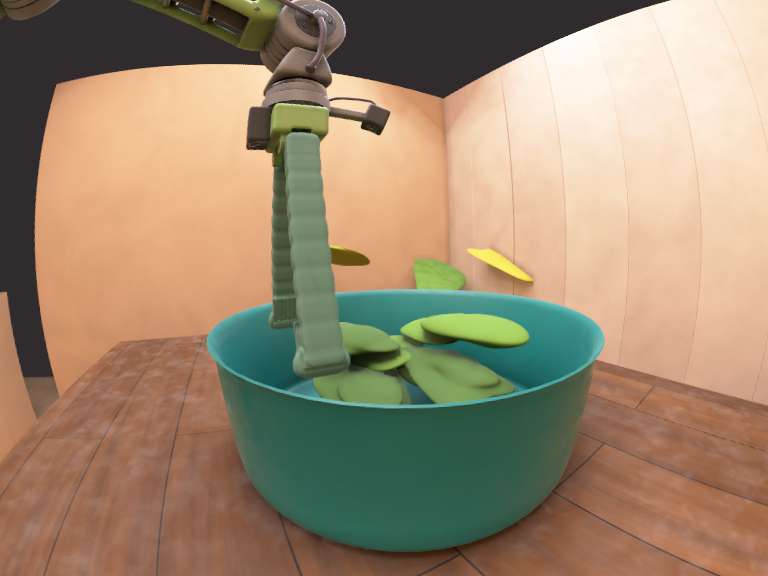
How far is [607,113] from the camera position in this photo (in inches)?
41.67

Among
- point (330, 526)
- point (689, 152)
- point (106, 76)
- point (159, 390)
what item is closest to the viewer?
point (330, 526)

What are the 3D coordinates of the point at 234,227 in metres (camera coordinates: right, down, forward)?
(-0.839, -0.340, 1.594)

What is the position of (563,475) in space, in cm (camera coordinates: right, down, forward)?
(22.3, 23.3, 29.5)

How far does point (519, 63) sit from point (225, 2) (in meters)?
1.94

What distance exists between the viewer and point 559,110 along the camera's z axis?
1298 millimetres

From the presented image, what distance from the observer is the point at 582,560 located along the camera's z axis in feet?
0.54

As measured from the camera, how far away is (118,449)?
0.30 m

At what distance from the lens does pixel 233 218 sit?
1585 mm

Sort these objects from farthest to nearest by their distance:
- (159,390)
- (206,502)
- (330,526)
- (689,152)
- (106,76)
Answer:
(106,76) > (689,152) > (159,390) > (206,502) > (330,526)

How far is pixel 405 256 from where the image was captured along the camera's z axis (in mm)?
2117

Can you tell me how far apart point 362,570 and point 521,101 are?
2067mm

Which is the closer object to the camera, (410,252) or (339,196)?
(339,196)

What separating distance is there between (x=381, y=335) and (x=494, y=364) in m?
0.29

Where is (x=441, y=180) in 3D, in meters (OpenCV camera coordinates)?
(0.425, -0.795, 2.192)

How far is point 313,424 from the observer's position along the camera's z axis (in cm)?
19.8

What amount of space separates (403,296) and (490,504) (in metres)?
0.51

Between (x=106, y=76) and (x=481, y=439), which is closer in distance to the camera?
(x=481, y=439)

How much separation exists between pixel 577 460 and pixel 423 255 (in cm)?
192.3

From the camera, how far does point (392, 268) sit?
2.08 m

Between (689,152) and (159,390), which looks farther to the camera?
(689,152)

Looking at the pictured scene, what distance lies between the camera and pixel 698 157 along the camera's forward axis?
2.347 ft

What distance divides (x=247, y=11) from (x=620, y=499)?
2.103 ft
